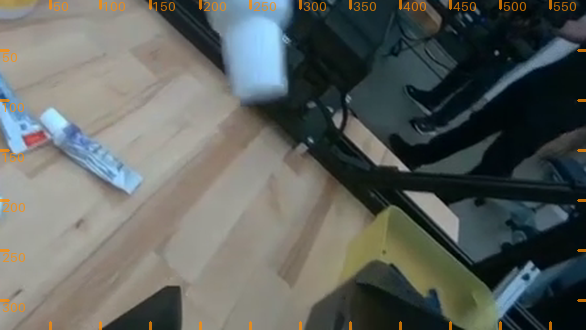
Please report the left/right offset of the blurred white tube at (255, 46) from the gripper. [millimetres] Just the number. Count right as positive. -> -4
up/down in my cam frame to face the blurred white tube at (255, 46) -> up
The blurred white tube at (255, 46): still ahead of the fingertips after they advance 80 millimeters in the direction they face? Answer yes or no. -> no
